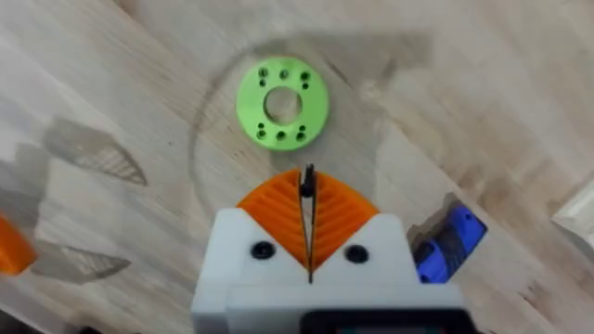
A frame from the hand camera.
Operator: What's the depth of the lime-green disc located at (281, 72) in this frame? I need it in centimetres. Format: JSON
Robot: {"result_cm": 31.7}
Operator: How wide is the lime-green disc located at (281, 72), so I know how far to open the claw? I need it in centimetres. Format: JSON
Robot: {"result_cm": 8.7}
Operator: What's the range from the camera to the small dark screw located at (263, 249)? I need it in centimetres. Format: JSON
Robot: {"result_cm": 14.1}
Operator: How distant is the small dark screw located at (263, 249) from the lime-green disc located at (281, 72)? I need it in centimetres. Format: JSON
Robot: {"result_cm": 21.3}
